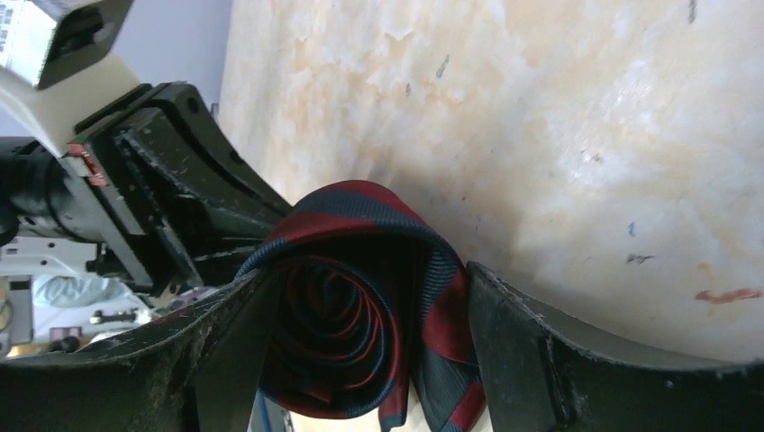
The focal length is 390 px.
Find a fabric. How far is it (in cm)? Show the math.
Position in the image: (372, 335)
Endpoints: (338, 183), (372, 408)
Span in the image = √((372 − 338)² + (408 − 183)²) = 228 px
True span ≈ 9.5 cm
Distance = focal length × true span ÷ span in the image = 390 × 9.5 ÷ 228 = 16.2 cm
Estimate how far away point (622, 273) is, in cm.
10.5
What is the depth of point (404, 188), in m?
0.192
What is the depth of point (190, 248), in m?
0.201
